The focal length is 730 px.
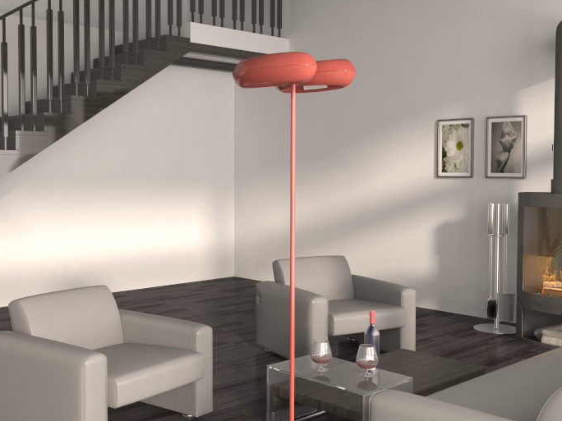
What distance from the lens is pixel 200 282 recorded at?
9110 mm

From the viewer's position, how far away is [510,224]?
22.5 feet

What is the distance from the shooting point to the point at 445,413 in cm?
270

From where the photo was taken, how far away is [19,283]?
754 centimetres

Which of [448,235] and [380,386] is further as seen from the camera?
[448,235]

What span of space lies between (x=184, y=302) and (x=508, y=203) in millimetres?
3439

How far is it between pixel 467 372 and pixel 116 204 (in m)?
5.13

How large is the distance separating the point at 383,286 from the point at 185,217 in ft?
13.0

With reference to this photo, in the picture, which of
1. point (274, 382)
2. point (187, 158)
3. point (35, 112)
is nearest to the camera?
point (274, 382)

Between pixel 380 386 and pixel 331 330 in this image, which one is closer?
pixel 380 386

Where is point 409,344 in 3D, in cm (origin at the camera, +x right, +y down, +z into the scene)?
(96, 100, 551)

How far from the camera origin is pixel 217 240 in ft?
30.9

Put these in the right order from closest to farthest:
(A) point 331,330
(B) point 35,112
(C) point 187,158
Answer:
(A) point 331,330
(B) point 35,112
(C) point 187,158

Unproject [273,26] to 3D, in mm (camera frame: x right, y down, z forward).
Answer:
(-94, -2186, 8609)

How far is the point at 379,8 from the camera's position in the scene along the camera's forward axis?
7816 millimetres

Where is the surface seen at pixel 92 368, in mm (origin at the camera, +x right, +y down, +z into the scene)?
(-898, 754, 3451)

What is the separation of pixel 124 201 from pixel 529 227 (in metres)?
4.54

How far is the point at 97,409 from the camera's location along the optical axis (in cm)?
349

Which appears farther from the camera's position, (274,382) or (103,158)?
(103,158)

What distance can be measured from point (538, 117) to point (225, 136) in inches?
164

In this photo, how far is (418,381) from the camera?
4092mm

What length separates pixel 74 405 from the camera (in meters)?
3.46

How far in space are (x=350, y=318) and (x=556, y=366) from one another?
5.38 feet
